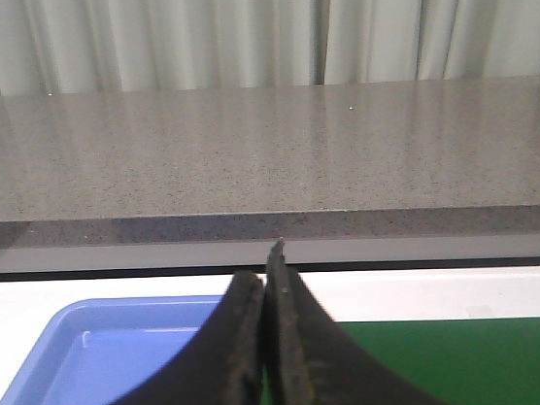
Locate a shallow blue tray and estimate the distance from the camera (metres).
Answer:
[81,359], 0.505 metres

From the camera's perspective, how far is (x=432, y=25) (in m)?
1.091

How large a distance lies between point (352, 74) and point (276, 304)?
3.708ft

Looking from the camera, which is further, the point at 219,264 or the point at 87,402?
the point at 219,264

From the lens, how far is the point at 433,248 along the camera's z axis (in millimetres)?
615

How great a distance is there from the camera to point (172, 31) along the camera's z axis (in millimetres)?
1083

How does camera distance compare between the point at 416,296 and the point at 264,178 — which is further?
the point at 264,178

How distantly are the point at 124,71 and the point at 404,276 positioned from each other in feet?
2.674

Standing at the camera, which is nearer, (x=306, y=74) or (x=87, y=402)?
(x=87, y=402)

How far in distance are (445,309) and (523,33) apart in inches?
33.57

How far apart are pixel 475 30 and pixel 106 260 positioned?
38.03 inches

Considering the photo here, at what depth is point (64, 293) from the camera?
60.5 cm

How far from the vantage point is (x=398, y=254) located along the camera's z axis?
62.1 cm

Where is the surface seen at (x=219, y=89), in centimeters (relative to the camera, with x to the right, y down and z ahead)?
(-12.0, -26.6, 112.3)

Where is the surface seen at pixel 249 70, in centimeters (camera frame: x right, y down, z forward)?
(-4.9, -30.9, 111.4)

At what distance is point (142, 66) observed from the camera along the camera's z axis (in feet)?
3.705

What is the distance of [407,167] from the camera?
688mm

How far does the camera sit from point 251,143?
0.797m
